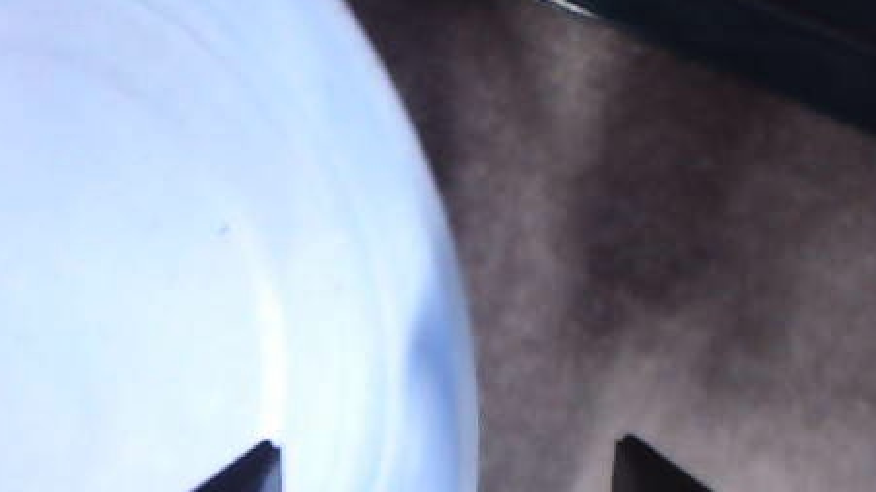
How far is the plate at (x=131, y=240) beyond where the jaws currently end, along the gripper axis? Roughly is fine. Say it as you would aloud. Forty-seven millimetres.
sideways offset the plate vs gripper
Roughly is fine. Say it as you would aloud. Fifty-eight millimetres to the left.
